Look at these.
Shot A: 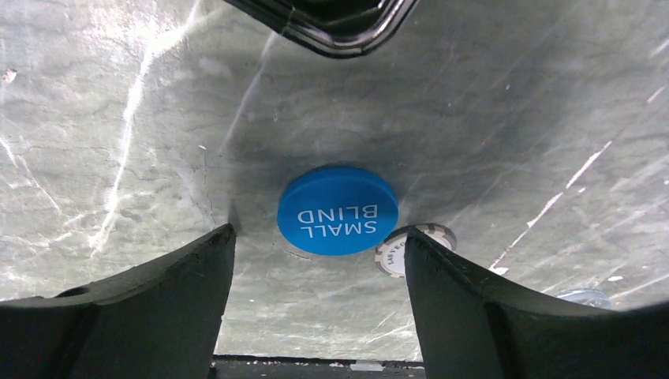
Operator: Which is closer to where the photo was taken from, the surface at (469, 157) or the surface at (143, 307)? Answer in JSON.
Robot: {"value": "surface at (143, 307)"}
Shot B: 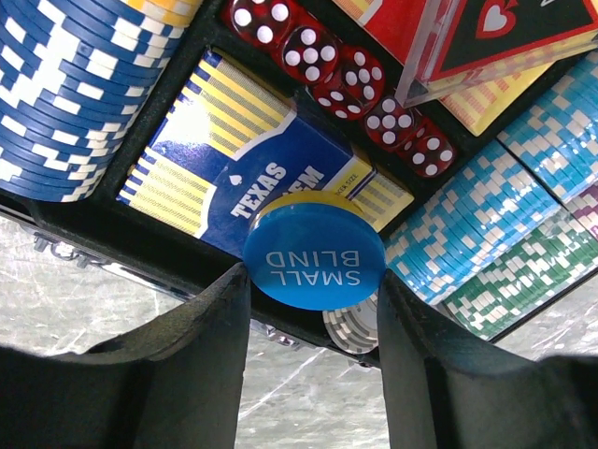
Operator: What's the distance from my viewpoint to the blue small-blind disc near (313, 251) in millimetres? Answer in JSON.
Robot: {"value_mm": 134}
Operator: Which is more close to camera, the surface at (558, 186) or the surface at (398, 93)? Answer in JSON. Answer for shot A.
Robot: {"value": "surface at (398, 93)"}
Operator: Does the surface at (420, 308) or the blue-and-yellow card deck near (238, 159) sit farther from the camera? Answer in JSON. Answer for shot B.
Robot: {"value": "blue-and-yellow card deck near (238, 159)"}
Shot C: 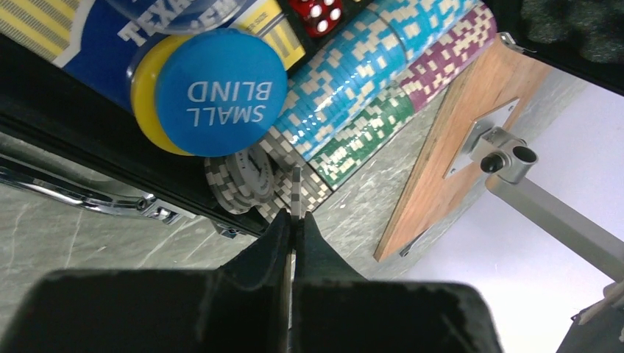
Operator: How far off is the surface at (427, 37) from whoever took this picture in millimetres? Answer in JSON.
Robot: {"value_mm": 149}
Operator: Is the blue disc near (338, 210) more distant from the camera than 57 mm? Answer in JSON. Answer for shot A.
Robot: {"value": true}
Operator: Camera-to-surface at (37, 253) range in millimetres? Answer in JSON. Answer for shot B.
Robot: {"value_mm": 200}
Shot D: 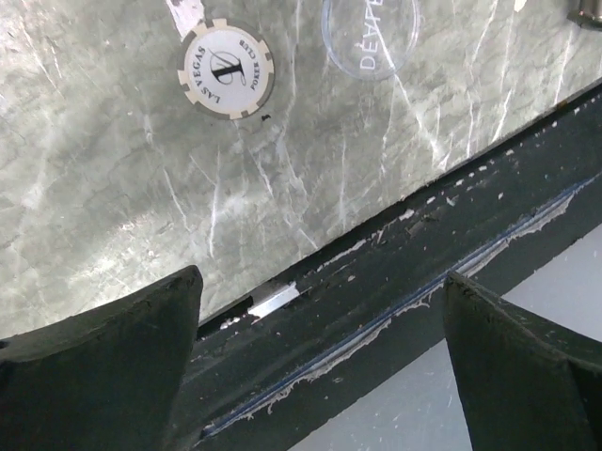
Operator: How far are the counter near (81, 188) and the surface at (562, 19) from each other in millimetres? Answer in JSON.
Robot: {"value_mm": 274}
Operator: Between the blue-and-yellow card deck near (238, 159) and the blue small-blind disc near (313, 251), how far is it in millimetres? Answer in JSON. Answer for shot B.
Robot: {"value_mm": 41}
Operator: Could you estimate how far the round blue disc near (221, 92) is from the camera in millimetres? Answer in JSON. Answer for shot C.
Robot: {"value_mm": 112}
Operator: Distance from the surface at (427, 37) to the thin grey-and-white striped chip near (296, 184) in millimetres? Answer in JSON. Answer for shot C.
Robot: {"value_mm": 93}
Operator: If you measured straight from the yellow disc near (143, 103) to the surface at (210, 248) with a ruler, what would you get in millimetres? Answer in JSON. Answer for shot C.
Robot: {"value_mm": 157}
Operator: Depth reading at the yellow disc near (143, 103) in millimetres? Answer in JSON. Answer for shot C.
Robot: {"value_mm": 105}
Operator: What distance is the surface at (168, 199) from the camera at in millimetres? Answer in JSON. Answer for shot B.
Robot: {"value_mm": 151}
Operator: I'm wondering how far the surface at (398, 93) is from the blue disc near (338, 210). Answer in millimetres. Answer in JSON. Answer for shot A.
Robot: {"value_mm": 51}
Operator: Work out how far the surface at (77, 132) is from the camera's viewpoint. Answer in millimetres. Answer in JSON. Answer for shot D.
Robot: {"value_mm": 166}
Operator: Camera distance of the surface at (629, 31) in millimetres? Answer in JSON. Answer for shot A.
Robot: {"value_mm": 100}
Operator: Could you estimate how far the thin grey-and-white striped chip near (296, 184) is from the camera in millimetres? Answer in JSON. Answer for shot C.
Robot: {"value_mm": 151}
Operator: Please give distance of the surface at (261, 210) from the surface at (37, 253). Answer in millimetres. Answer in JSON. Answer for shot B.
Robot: {"value_mm": 120}
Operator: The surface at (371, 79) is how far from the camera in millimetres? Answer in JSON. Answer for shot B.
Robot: {"value_mm": 130}
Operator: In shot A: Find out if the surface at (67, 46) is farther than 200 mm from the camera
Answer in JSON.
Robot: {"value": false}
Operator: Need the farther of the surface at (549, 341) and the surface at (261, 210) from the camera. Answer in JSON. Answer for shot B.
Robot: {"value": "surface at (549, 341)"}
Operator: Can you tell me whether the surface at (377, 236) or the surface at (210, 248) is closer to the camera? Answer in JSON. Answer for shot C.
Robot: {"value": "surface at (210, 248)"}
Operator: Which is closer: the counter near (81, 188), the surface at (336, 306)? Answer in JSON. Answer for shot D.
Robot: {"value": "counter near (81, 188)"}
